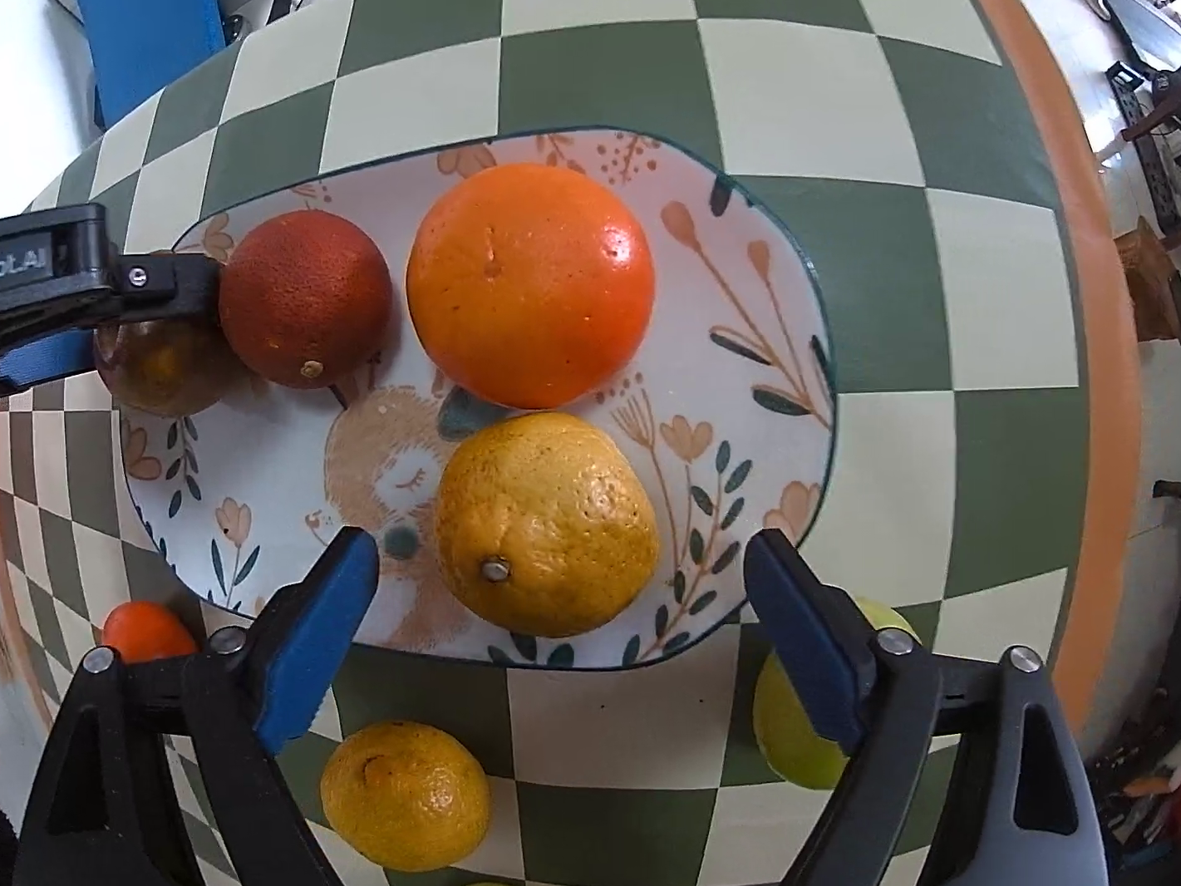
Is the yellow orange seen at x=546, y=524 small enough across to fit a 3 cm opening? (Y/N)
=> N
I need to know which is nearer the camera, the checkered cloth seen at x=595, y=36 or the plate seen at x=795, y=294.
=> The plate
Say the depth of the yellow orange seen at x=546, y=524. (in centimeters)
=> 10.0 cm
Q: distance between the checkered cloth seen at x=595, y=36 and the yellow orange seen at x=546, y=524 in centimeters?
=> 17.7 cm
